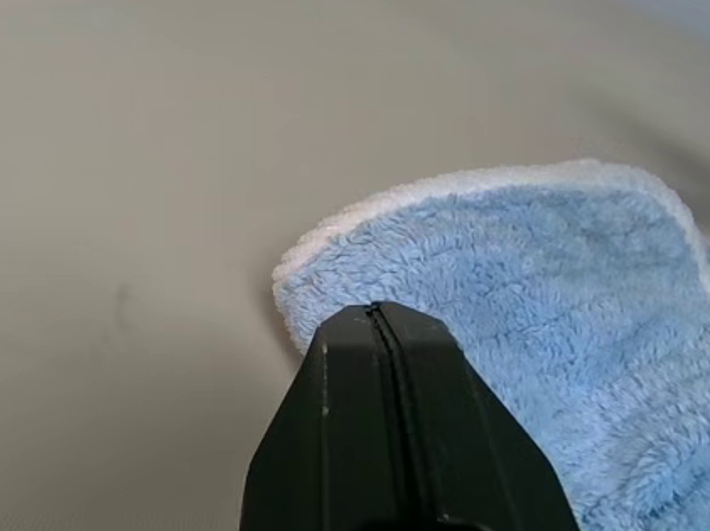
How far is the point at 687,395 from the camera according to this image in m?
0.16

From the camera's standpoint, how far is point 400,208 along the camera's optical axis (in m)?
0.17

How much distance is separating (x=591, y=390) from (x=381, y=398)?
10.9 cm

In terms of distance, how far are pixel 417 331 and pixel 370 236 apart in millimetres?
88

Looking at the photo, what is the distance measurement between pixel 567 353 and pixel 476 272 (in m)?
0.03

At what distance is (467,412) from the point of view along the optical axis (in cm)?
6.9

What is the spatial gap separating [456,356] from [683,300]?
13.9 centimetres

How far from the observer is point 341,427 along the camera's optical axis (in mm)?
65

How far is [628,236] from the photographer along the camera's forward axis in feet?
0.65

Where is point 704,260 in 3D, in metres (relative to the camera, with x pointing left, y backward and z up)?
(-0.105, -0.209, 0.001)

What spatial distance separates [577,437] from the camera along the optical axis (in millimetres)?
153

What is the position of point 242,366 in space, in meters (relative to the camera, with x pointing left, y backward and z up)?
(0.029, -0.171, -0.026)

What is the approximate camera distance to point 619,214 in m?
0.20

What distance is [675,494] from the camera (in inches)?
5.84

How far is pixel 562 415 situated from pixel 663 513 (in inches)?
1.10

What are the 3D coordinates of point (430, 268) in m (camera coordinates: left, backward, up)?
(-0.018, -0.166, -0.001)

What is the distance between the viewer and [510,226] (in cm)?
17.8

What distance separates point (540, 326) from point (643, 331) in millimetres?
30
